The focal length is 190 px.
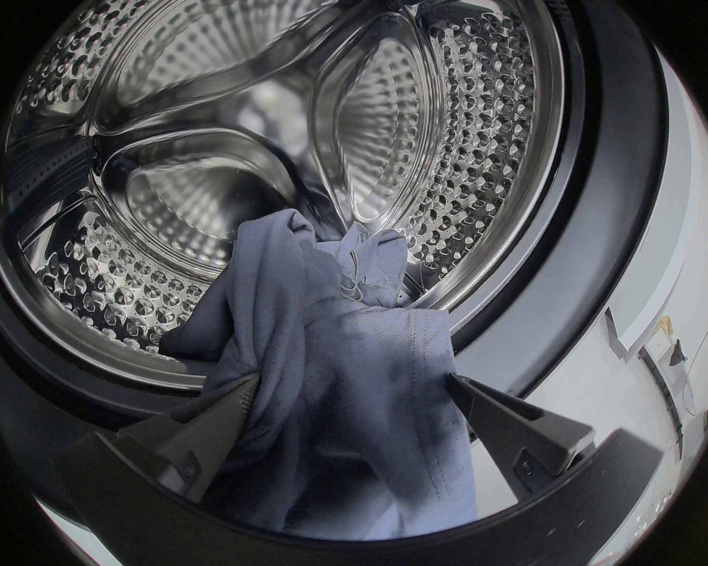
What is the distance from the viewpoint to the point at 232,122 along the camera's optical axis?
0.502 ft

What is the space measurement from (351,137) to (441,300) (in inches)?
9.11

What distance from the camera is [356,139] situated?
0.221 m

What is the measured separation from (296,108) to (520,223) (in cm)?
24.8

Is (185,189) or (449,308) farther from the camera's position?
(185,189)

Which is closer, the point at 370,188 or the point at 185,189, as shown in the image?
the point at 185,189

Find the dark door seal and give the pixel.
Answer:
(589, 243)

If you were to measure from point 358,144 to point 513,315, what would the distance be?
0.265 m

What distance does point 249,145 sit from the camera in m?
0.178

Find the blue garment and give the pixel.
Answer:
(369,427)

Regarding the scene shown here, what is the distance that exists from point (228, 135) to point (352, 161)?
6.42 inches

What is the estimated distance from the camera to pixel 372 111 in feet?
0.663

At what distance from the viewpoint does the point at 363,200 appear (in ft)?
0.960

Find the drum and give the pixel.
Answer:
[185,185]

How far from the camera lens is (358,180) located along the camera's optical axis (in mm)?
268

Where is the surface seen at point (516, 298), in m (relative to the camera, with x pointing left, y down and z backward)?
(-0.102, 0.010, -0.098)

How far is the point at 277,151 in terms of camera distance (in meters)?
0.193

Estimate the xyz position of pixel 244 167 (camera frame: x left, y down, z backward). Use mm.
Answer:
(135, -142, -196)

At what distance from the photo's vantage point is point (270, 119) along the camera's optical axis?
0.167 m

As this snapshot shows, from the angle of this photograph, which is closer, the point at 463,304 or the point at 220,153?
the point at 463,304
